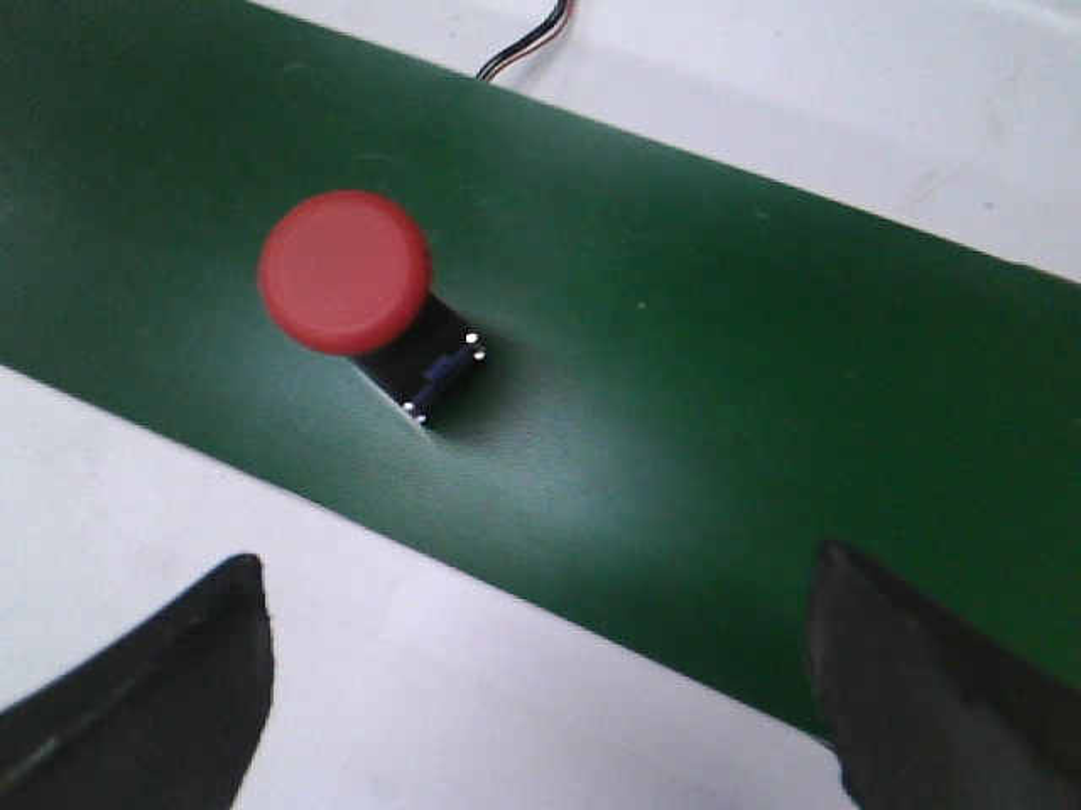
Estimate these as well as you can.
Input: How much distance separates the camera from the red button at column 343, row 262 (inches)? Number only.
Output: 6.7
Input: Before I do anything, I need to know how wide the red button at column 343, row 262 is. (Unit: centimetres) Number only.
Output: 3.5
